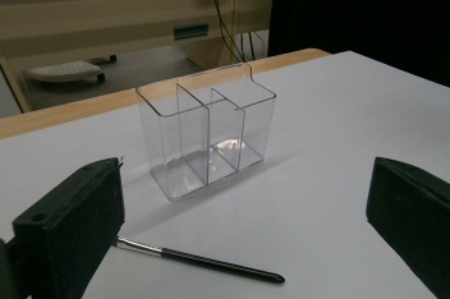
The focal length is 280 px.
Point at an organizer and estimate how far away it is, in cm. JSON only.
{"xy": [205, 110], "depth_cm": 23.6}
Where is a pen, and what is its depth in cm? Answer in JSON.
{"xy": [123, 243], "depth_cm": 24.0}
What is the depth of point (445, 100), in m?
0.473
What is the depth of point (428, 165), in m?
0.338
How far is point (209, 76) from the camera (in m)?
0.292
